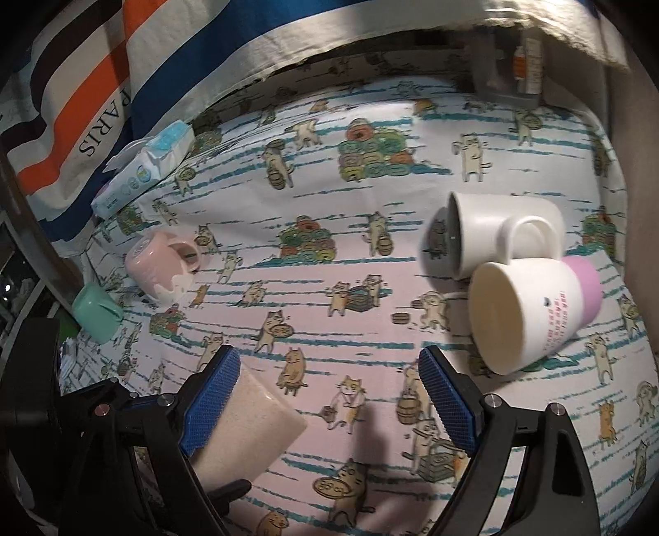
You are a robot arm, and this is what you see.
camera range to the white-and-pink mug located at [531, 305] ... 11.1 cm
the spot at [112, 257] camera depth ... 40.4 cm
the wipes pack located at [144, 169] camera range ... 24.6 cm
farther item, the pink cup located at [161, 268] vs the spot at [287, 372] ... The pink cup located at [161, 268]
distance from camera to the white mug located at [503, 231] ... 13.4 cm
